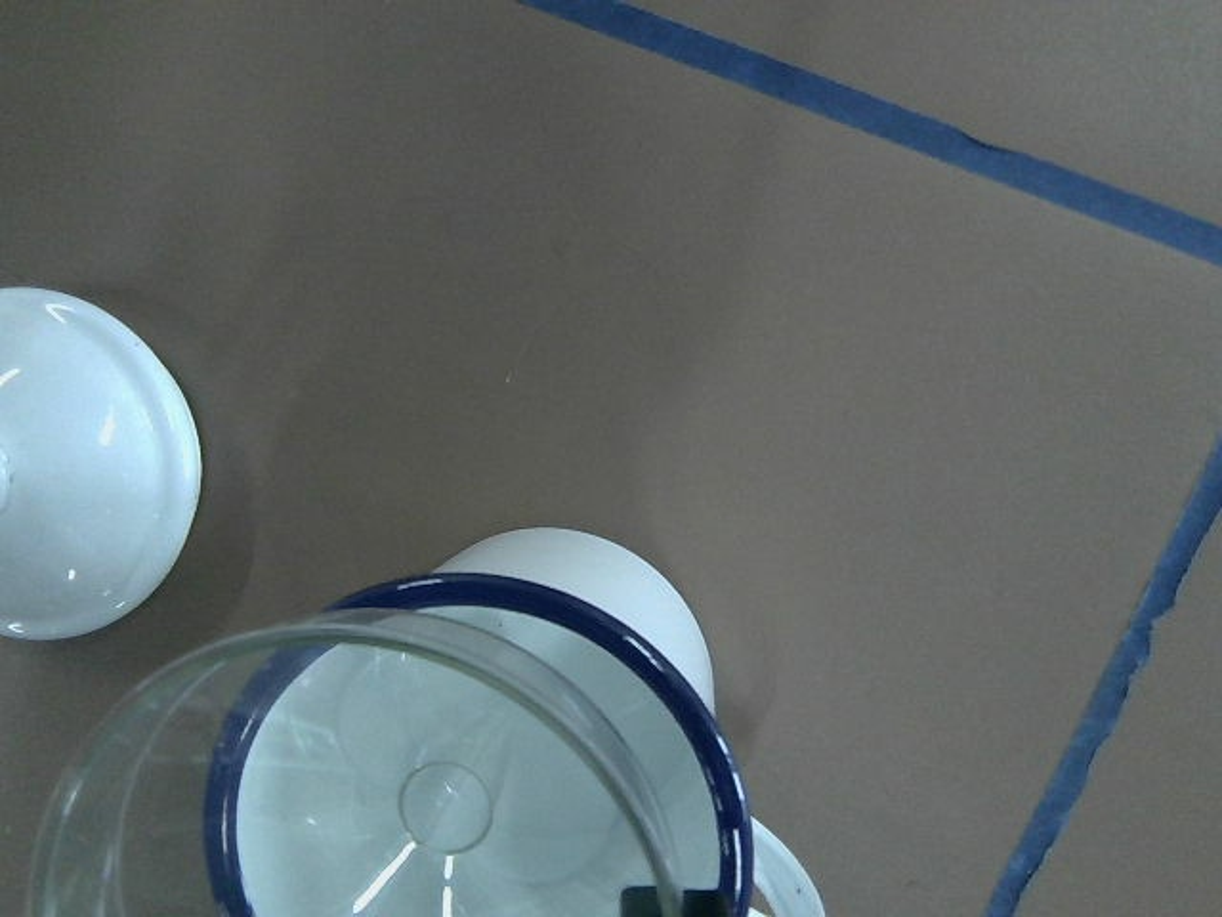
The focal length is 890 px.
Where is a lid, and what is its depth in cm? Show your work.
Pixel: (100, 444)
Endpoints: (100, 310), (100, 625)
Apparent span = 625 − 310 = 315 px
Real span ≈ 9.5 cm
Distance from the camera = focal length × real span / apparent span = 890 × 9.5 / 315 = 26.8 cm
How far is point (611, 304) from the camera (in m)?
0.257
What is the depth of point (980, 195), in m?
0.245
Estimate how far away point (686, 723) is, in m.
0.176
